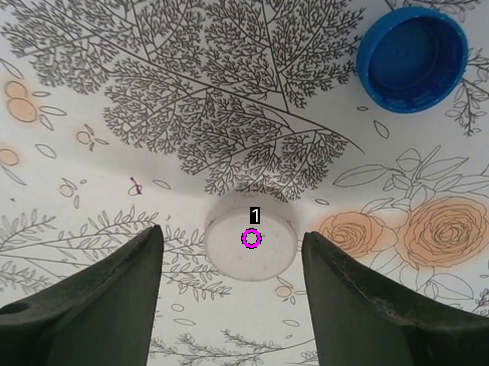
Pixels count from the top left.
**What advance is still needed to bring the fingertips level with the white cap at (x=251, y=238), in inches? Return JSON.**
{"estimate_in": 0.3}

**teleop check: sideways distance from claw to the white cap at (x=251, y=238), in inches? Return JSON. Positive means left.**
{"left_in": -0.3}

